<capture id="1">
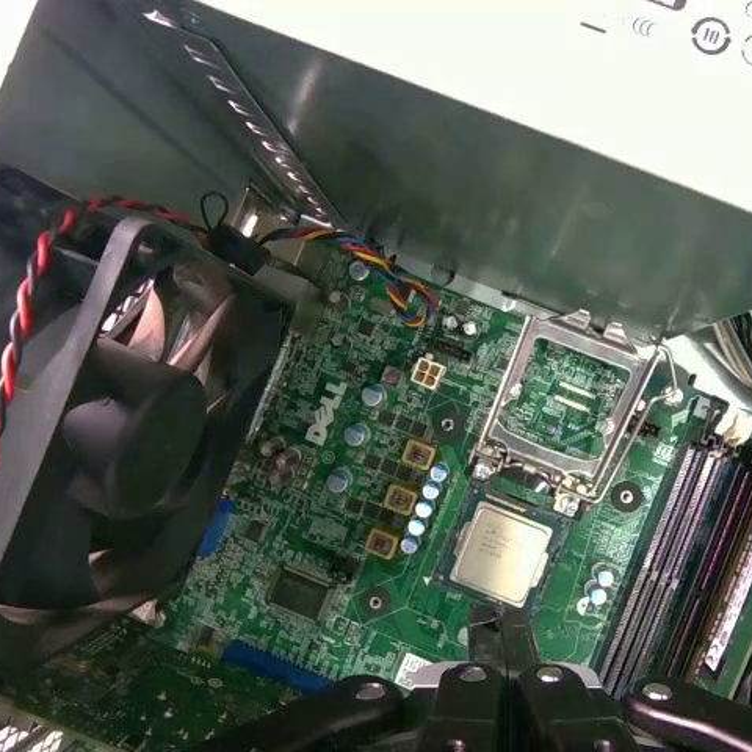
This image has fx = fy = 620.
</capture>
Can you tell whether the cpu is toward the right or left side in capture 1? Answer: Right
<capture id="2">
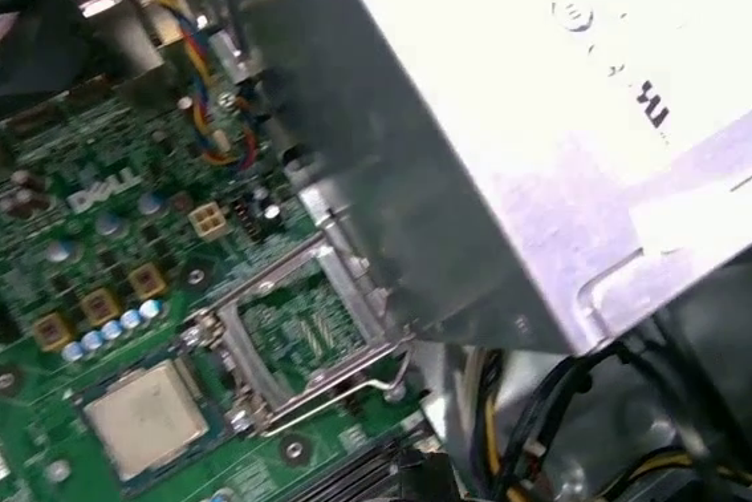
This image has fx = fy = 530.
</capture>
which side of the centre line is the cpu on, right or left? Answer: Left
